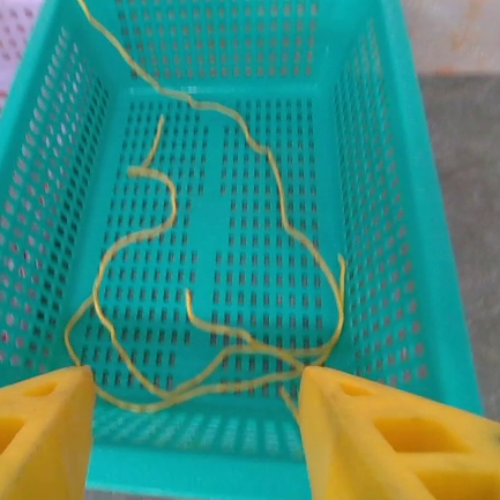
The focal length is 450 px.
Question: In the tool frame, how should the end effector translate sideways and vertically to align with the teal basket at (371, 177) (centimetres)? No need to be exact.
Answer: The gripper should go 11 centimetres to the right and 3 centimetres down.

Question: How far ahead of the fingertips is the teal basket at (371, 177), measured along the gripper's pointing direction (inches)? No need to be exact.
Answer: 8 inches or so.

